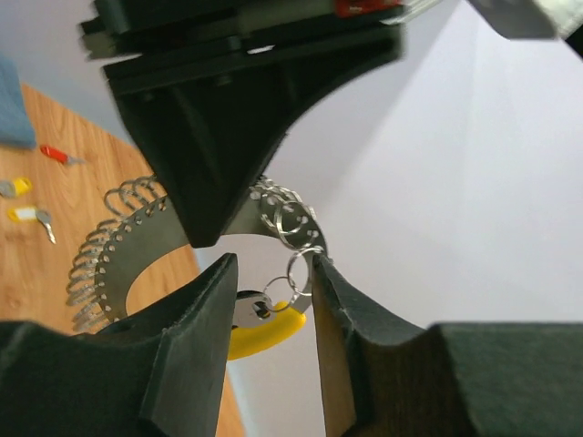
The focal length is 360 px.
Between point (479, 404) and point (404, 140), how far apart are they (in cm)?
82.2

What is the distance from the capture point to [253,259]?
2.766 ft

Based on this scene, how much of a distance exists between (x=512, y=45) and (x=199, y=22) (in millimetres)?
884

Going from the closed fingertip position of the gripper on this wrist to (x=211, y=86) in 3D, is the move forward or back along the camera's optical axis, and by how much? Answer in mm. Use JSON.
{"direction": "back", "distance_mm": 22}

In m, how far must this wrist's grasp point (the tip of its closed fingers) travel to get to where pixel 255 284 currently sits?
0.69

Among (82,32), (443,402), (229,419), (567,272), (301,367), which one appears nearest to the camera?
(443,402)

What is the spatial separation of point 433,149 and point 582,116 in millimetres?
272

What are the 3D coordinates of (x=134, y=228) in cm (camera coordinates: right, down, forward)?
(-7.6, 0.6, 17.5)

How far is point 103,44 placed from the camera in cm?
10.5

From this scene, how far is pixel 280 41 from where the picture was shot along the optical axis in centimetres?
11.0

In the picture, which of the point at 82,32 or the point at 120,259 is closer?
the point at 82,32

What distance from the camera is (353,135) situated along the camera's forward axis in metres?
0.84

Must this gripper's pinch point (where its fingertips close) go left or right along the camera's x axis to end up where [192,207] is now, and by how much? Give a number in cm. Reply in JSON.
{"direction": "left", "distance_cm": 3.6}

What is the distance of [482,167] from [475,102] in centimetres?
15.0

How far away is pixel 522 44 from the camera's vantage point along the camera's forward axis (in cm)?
75.3

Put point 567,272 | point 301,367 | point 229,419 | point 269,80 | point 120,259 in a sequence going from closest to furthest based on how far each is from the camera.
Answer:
point 269,80 < point 120,259 < point 567,272 < point 229,419 < point 301,367

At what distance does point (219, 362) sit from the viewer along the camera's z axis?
110 mm

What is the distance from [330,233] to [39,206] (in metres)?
0.54

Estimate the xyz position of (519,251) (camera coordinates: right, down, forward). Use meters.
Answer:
(0.430, 0.066, 0.654)

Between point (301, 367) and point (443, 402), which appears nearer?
point (443, 402)

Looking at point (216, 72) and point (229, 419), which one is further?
point (229, 419)

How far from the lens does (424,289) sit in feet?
2.28

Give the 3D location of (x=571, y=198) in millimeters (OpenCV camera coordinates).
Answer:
(521, -34, 646)

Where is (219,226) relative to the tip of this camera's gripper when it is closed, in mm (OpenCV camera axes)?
(-25, -15, 11)

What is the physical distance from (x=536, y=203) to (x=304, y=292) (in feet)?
2.23

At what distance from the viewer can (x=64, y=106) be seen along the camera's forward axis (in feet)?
2.39

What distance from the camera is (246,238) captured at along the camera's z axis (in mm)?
866
